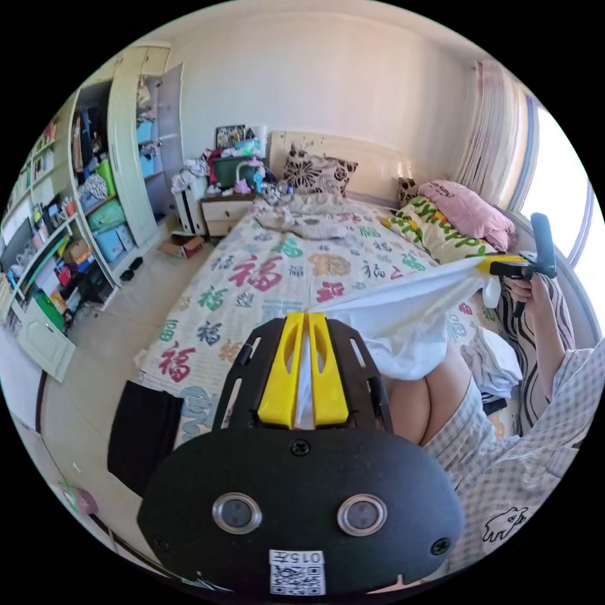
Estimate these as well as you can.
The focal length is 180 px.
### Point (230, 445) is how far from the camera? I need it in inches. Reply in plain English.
From where the picture was taken, point (230, 445) is about 1.7 inches away.

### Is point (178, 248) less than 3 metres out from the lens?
Yes

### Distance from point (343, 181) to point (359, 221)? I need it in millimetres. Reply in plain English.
Measured point to point, point (359, 221) and point (343, 181) are 628 millimetres apart.

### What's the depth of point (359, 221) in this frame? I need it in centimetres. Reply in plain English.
Point (359, 221) has a depth from the camera of 124.7 centimetres.

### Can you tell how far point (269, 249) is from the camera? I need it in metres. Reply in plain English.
Looking through the camera, point (269, 249) is about 0.882 metres away.

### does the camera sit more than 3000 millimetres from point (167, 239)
No

